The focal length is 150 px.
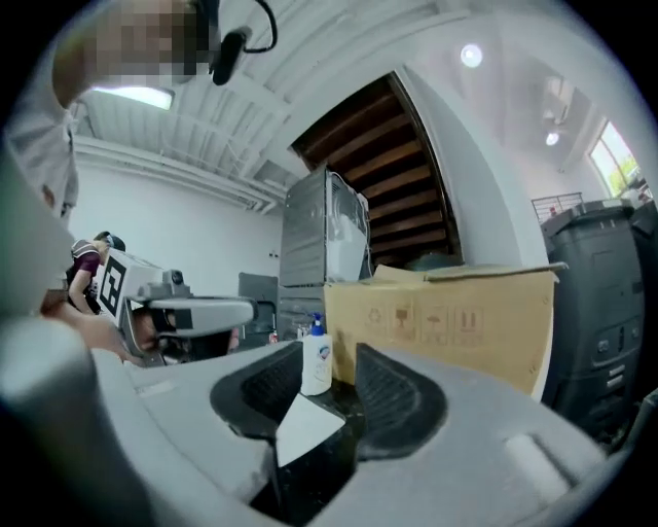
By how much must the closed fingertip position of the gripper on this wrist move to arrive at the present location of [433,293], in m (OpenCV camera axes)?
(0.189, 0.004, 0.137)

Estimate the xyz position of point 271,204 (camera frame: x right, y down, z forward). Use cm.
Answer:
(-99.2, -97.0, 243.0)

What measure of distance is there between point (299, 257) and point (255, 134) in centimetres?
174.6

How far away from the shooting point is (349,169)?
172.9 centimetres

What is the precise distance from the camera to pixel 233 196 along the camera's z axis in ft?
7.11

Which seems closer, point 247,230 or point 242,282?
point 242,282

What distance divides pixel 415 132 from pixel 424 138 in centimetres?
10.2

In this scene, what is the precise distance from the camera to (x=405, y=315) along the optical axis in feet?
0.91

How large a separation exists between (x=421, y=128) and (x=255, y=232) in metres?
2.71

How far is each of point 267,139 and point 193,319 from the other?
1.94 m

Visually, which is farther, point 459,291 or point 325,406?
point 325,406

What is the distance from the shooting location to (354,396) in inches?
11.86

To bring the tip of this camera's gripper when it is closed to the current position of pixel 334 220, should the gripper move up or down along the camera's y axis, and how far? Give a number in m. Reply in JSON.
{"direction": "up", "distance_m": 0.315}

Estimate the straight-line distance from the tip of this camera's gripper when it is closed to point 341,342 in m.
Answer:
0.33

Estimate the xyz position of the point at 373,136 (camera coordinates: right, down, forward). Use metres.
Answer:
(0.432, -1.267, 1.285)

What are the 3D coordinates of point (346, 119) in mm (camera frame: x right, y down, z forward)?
(161, -1423, 1229)

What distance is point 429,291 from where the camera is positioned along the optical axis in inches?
9.81

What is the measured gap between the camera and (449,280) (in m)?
0.23

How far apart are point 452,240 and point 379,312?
7.202ft

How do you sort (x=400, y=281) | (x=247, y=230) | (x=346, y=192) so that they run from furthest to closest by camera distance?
1. (x=247, y=230)
2. (x=346, y=192)
3. (x=400, y=281)

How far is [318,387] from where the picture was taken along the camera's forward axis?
0.32 meters

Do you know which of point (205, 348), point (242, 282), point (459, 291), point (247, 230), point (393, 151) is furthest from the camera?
point (247, 230)

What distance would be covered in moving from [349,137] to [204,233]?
89.43 inches

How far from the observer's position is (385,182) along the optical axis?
1.67 meters

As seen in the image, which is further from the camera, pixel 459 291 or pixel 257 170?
pixel 257 170

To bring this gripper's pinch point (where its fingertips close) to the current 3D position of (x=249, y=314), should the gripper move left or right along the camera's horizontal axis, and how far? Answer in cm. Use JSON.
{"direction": "left", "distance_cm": 7.2}

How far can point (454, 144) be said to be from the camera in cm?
63.7
